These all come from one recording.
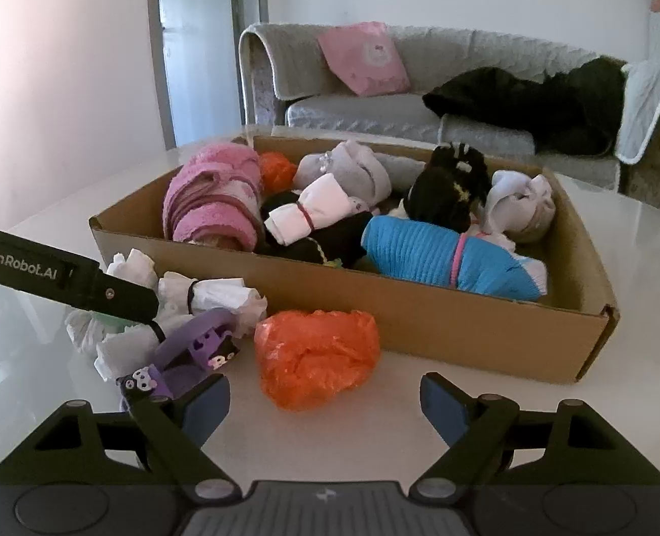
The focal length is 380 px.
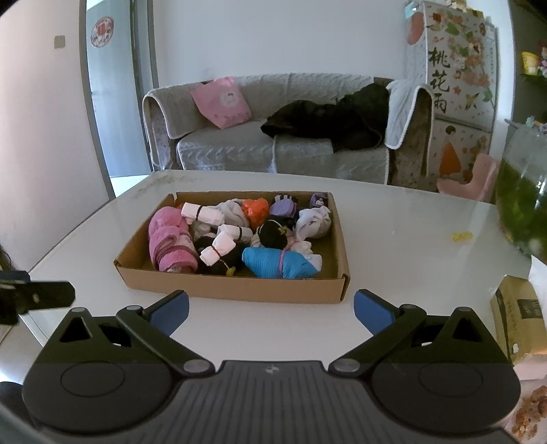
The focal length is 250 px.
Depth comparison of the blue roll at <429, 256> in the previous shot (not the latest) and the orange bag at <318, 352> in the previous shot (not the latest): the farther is the blue roll.
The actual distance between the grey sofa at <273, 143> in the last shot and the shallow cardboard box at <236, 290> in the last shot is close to 109.1 cm.
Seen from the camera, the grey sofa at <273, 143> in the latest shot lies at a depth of 123.9 cm.
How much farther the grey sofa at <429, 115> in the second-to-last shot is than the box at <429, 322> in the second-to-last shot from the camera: 101.1 cm.
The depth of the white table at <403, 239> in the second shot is 38.5 cm.
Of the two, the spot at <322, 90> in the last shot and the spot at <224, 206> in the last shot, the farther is the spot at <322, 90> in the last shot.
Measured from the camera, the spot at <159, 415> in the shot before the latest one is 7.9 cm away.
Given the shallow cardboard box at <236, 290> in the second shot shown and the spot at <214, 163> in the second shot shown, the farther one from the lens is the spot at <214, 163> in the second shot shown.
